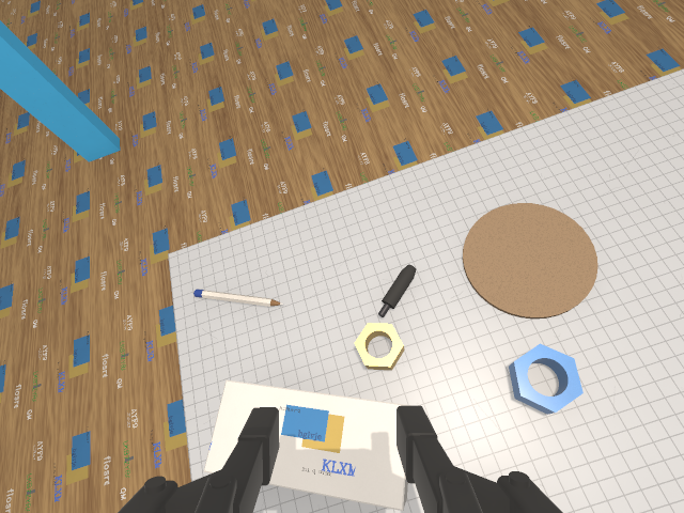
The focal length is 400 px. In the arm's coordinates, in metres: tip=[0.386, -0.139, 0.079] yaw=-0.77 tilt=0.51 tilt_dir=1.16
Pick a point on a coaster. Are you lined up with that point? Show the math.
Coaster: at (529, 261)
Where the gripper would land: (374, 433)
Offset right in the image ≈ 0.124 m
Offset up in the image ≈ 0.123 m
Image right, in the arm's axes = (cos(yaw), sin(yaw)) = (cos(-0.77), sin(-0.77)) = (0.718, -0.696)
Image up, in the arm's axes = (-sin(yaw), cos(yaw)) = (0.696, 0.718)
Move = offset right × image right + offset up × image up = 0.124 × (0.718, -0.696) + 0.123 × (0.696, 0.718) = (0.175, 0.002) m
New position = tip + move = (0.386, -0.139) + (0.175, 0.002) = (0.561, -0.137) m
Distance to move = √(0.175² + 0.002²) = 0.175 m
Lined up (within 0.02 m)? 0.175 ≥ 0.02, so no
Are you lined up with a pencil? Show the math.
Pencil: at (236, 298)
Where the gripper would land: (374, 433)
Offset right in the image ≈ -0.120 m
Offset up in the image ≈ 0.109 m
Image right, in the arm's axes = (cos(yaw), sin(yaw)) = (cos(-0.77), sin(-0.77)) = (0.718, -0.696)
Image up, in the arm's axes = (-sin(yaw), cos(yaw)) = (0.696, 0.718)
Move = offset right × image right + offset up × image up = -0.120 × (0.718, -0.696) + 0.109 × (0.696, 0.718) = (-0.010, 0.162) m
New position = tip + move = (0.386, -0.139) + (-0.010, 0.162) = (0.376, 0.023) m
Distance to move = √((-0.010)² + 0.162²) = 0.162 m
Lined up (within 0.02 m)? 0.162 ≥ 0.02, so no
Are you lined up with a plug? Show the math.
Plug: at (398, 289)
Where the gripper would land: (374, 433)
Offset right in the image ≈ 0.019 m
Offset up in the image ≈ 0.105 m
Image right, in the arm's axes = (cos(yaw), sin(yaw)) = (cos(-0.77), sin(-0.77)) = (0.718, -0.696)
Image up, in the arm's axes = (-sin(yaw), cos(yaw)) = (0.696, 0.718)
Move = offset right × image right + offset up × image up = 0.019 × (0.718, -0.696) + 0.105 × (0.696, 0.718) = (0.087, 0.062) m
New position = tip + move = (0.386, -0.139) + (0.087, 0.062) = (0.473, -0.077) m
Distance to move = √(0.087² + 0.062²) = 0.107 m
Lined up (within 0.02 m)? 0.107 ≥ 0.02, so no
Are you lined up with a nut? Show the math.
Nut: at (371, 335)
Where the gripper would land: (374, 433)
Offset right in the image ≈ -0.003 m
Offset up in the image ≈ 0.069 m
Image right, in the arm's axes = (cos(yaw), sin(yaw)) = (cos(-0.77), sin(-0.77)) = (0.718, -0.696)
Image up, in the arm's axes = (-sin(yaw), cos(yaw)) = (0.696, 0.718)
Move = offset right × image right + offset up × image up = -0.003 × (0.718, -0.696) + 0.069 × (0.696, 0.718) = (0.046, 0.052) m
New position = tip + move = (0.386, -0.139) + (0.046, 0.052) = (0.432, -0.087) m
Distance to move = √(0.046² + 0.052²) = 0.069 m
Lined up (within 0.02 m)? 0.069 ≥ 0.02, so no
